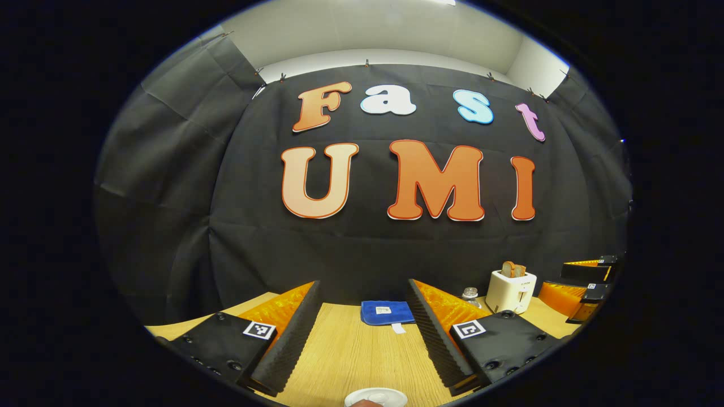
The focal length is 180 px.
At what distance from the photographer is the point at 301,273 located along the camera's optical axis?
61.3 centimetres

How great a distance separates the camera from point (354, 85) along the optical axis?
68.5cm

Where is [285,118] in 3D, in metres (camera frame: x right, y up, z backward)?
(-0.349, 0.457, -0.683)

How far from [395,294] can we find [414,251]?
199mm

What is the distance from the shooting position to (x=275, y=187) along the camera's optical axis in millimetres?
648

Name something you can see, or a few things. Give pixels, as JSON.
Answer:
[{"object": "wooden table", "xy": [350, 356]}, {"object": "white teacup lid", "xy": [376, 397]}]

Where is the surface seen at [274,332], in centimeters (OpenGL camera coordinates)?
(-4.5, -7.3, -6.3)

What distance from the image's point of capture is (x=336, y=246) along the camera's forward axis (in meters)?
0.61

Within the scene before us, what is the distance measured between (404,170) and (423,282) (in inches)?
17.68

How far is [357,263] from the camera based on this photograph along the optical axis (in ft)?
1.97

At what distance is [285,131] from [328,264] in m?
0.64

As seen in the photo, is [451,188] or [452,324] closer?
[452,324]

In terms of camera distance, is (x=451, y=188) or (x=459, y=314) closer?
(x=459, y=314)

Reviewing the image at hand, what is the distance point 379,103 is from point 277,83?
2.103 ft

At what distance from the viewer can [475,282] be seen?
1.729 ft

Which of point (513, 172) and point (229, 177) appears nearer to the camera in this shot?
point (513, 172)

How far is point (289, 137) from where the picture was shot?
67.2 cm

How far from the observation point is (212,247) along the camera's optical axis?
55.1cm
